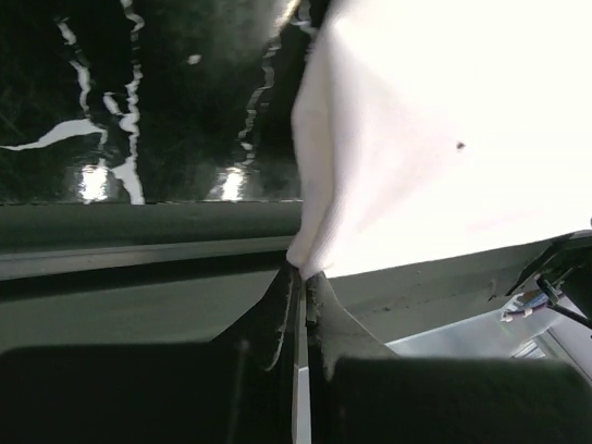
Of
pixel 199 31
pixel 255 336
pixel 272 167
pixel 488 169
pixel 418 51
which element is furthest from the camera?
pixel 488 169

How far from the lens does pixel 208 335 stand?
0.720 ft

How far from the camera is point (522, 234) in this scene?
0.751 ft

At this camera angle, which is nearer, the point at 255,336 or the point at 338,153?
the point at 255,336

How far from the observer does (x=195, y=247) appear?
0.170 meters

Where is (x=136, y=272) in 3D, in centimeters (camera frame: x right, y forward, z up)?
(-6.2, 16.6, -2.0)

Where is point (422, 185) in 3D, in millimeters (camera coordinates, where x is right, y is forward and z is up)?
(47, 157, 14)

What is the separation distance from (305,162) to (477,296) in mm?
311

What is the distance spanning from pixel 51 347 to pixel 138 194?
0.361 ft

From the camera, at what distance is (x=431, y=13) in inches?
4.82

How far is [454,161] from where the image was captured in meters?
0.163

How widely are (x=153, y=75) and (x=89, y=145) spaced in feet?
0.089

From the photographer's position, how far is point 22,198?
0.398 feet

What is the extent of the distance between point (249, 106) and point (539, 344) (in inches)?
31.26

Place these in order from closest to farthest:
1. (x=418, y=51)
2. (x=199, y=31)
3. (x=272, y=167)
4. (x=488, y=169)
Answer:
(x=199, y=31) → (x=418, y=51) → (x=272, y=167) → (x=488, y=169)

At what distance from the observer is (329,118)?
0.126 m

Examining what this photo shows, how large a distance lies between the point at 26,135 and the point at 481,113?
0.149 m

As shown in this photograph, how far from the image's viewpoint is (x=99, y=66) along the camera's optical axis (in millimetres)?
105

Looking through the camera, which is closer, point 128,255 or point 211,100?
point 211,100

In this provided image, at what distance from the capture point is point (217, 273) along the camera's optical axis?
0.187m

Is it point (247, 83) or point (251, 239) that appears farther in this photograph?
point (251, 239)

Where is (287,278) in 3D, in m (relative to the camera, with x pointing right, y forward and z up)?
(-0.002, 0.128, -0.017)

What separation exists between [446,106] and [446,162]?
0.074 ft
